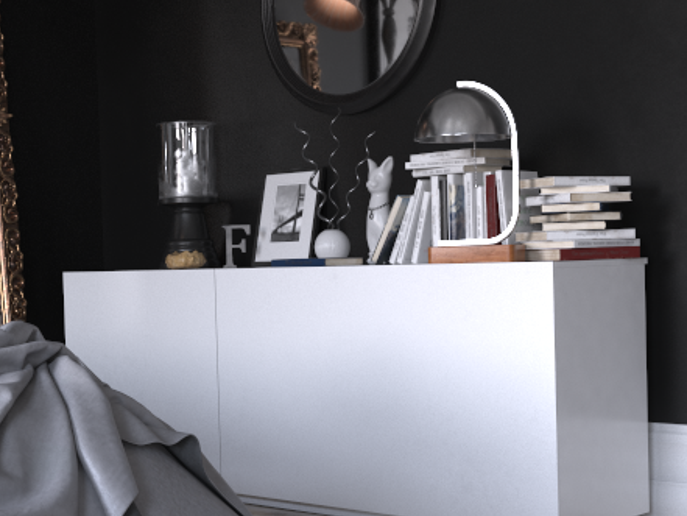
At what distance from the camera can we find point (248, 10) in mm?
5936

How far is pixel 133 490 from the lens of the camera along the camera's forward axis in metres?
2.98

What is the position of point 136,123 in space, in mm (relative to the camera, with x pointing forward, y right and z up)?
(6433, -968, 625)

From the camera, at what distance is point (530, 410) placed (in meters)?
4.26

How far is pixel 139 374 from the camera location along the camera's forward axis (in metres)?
5.46

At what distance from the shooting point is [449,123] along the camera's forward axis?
440 cm

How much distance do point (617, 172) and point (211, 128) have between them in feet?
6.17

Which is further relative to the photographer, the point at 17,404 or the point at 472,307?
the point at 472,307

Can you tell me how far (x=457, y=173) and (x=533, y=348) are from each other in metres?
0.85

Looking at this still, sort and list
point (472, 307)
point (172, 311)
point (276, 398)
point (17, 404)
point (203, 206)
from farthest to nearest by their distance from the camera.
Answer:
point (203, 206)
point (172, 311)
point (276, 398)
point (472, 307)
point (17, 404)

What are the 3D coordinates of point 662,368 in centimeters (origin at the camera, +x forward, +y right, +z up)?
(469, 107, -37)

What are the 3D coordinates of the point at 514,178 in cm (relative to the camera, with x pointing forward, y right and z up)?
(447, 55, 25)

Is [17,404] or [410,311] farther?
[410,311]

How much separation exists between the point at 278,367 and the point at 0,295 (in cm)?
164

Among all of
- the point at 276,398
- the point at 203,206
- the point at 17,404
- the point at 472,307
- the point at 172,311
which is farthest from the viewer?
the point at 203,206

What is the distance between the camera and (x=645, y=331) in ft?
15.1

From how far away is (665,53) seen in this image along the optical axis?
467 cm

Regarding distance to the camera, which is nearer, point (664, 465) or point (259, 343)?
point (664, 465)

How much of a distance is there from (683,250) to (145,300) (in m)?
2.07

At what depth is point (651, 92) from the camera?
185 inches

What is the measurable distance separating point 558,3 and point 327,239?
1179mm

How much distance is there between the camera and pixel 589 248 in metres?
4.45

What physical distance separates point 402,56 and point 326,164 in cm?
60
